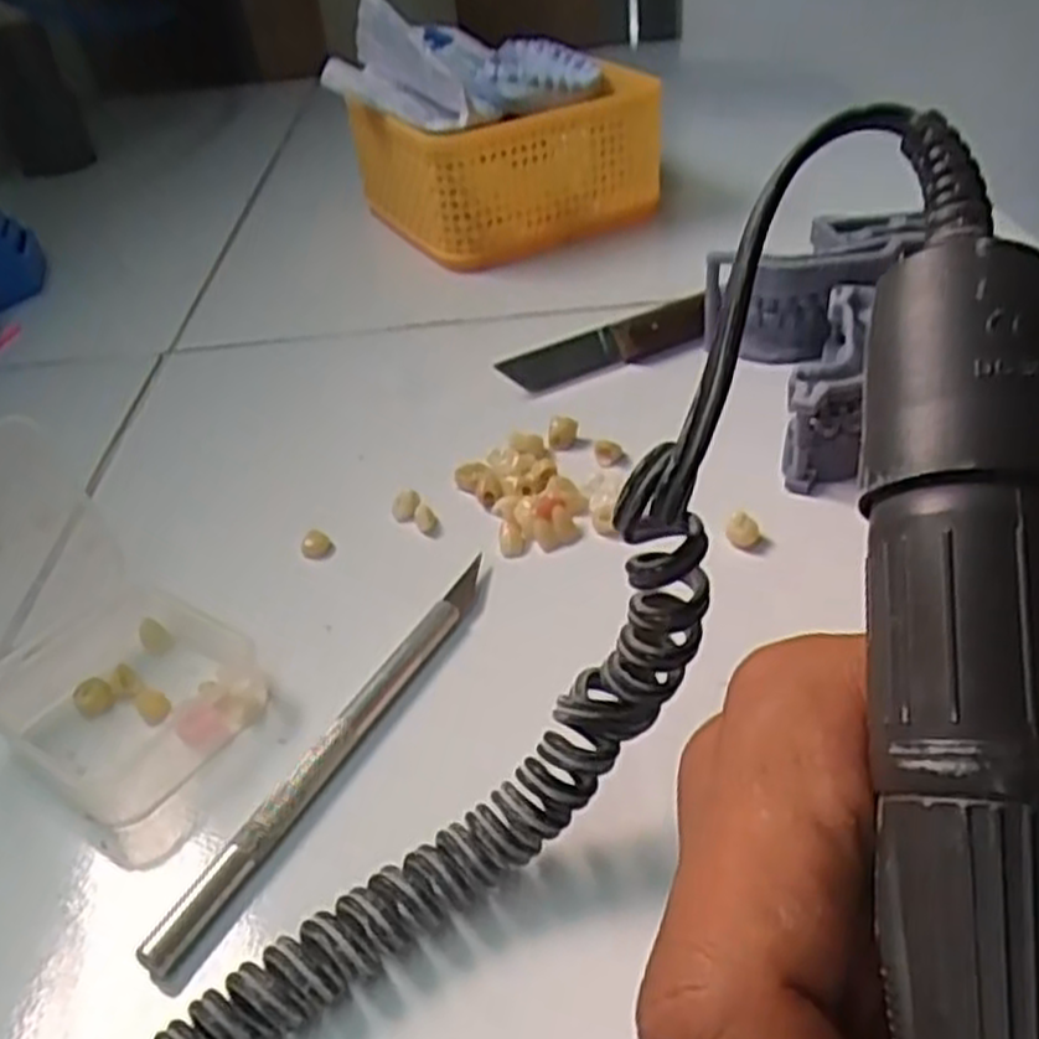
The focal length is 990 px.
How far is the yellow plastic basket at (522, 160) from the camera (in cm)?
50.6
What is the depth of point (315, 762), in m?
0.242
